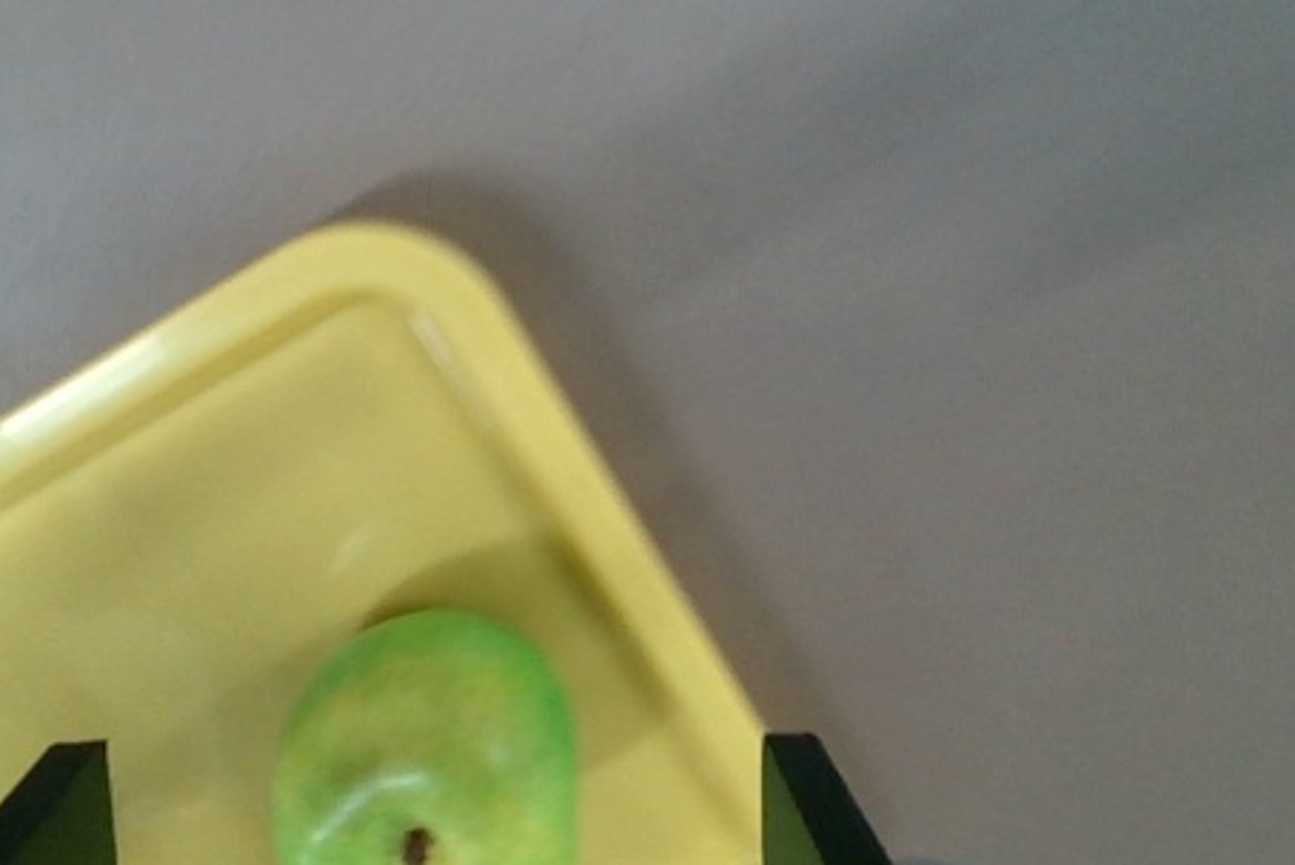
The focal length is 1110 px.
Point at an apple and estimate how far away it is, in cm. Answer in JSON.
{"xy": [426, 786], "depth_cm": 25.3}
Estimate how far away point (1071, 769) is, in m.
0.333
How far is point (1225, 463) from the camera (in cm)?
30.1
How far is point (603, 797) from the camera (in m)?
0.330
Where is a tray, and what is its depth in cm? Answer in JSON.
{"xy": [21, 523], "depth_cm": 30.3}
